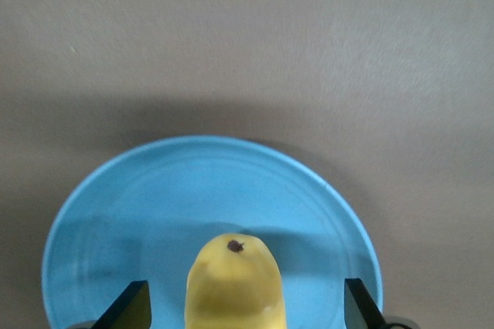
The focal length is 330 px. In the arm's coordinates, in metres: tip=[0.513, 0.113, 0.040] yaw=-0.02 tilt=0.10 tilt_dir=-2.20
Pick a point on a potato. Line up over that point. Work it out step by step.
Potato: pixel (238, 307)
Going straight down, the gripper lands at: (248, 291)
Offset right in the image ≈ -0.002 m
Offset up in the image ≈ 0.004 m
Image right, in the arm's axes = (cos(yaw), sin(yaw)) = (cos(-0.02), sin(-0.02)) = (1.000, -0.020)
Image up, in the arm's axes = (-sin(yaw), cos(yaw)) = (0.020, 1.000)
Move = offset right · image right + offset up · image up = -0.002 · (1.000, -0.020) + 0.004 · (0.020, 1.000) = (-0.002, 0.004) m
Goal = tip + move = (0.513, 0.113) + (-0.002, 0.004) = (0.511, 0.117) m
Length of the move = √((-0.002)² + 0.004²) = 0.004 m
Lined up before the move (within 0.02 m)? 0.004 < 0.02, so yes
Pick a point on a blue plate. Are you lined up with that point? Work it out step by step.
Blue plate: pixel (131, 221)
Going straight down, the gripper lands at: (248, 291)
Offset right in the image ≈ -0.073 m
Offset up in the image ≈ 0.024 m
Image right, in the arm's axes = (cos(yaw), sin(yaw)) = (cos(-0.02), sin(-0.02)) = (1.000, -0.020)
Image up, in the arm's axes = (-sin(yaw), cos(yaw)) = (0.020, 1.000)
Move = offset right · image right + offset up · image up = -0.073 · (1.000, -0.020) + 0.024 · (0.020, 1.000) = (-0.073, 0.025) m
Goal = tip + move = (0.513, 0.113) + (-0.073, 0.025) = (0.440, 0.138) m
Length of the move = √((-0.073)² + 0.025²) = 0.077 m
Lined up (within 0.02 m)? 0.077 ≥ 0.02, so no
